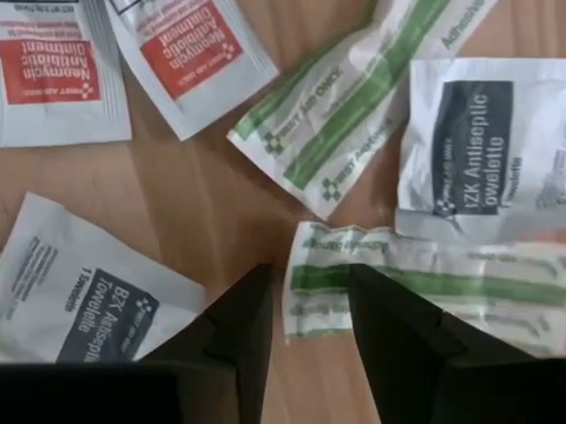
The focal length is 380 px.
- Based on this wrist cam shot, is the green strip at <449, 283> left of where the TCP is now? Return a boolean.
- false
